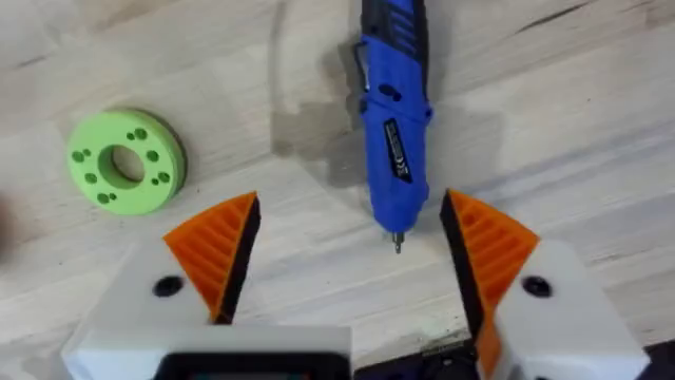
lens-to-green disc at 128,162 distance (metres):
0.332
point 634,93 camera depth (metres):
0.313
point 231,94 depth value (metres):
0.314
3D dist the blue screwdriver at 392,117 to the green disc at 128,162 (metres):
0.229
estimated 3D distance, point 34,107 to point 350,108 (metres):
0.262
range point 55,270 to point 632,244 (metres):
0.550
